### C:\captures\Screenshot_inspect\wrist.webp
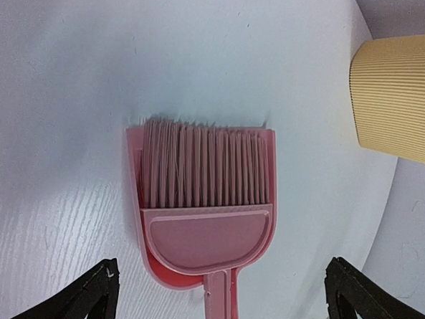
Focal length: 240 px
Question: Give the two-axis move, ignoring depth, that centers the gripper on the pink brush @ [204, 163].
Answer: Left: 13 mm and up: 2 mm.

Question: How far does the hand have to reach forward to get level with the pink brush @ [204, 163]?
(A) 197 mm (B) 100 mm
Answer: B

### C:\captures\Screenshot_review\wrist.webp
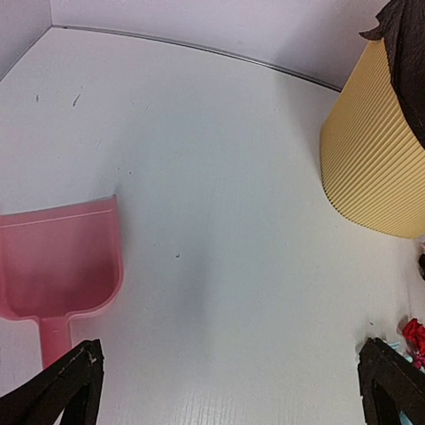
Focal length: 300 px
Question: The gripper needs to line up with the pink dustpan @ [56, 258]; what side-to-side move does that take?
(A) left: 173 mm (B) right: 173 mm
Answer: A

